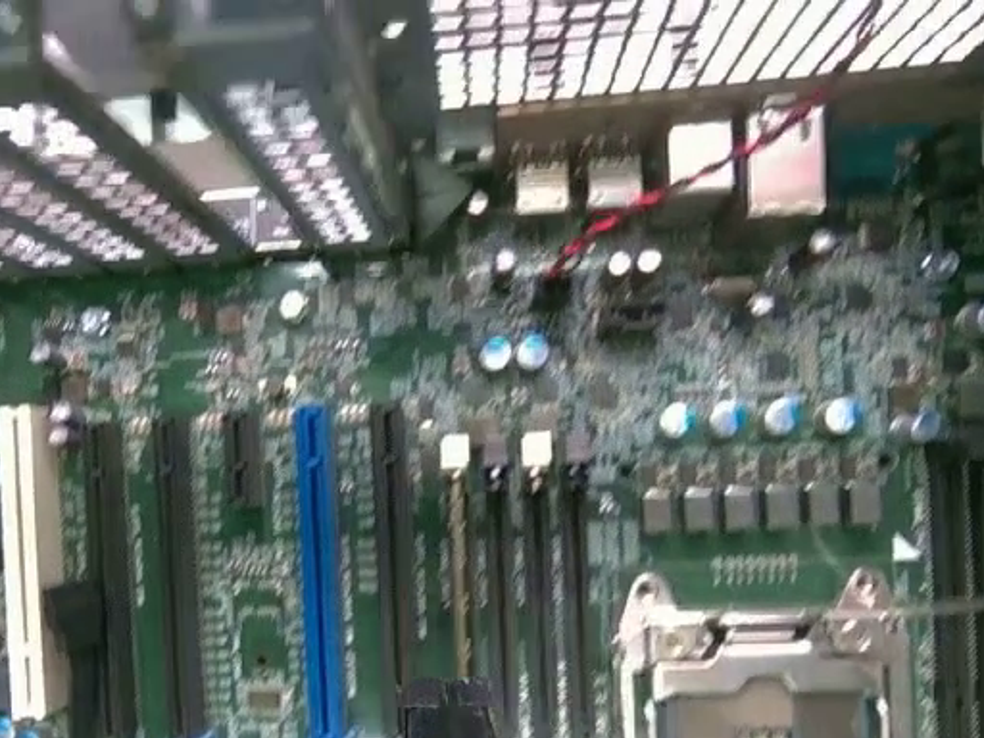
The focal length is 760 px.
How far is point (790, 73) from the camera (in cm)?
16.1
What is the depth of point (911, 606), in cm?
19.6
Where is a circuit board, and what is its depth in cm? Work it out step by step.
Location: (673, 475)
Edges: (64, 567), (910, 441)
Span in the image = sqrt((910 - 64)^2 + (567 - 441)^2) = 855 px
Physical span ≈ 23.6 cm
Distance = focal length * physical span / span in the image = 760 * 23.6 / 855 = 21.0 cm
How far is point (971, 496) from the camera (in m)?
0.192
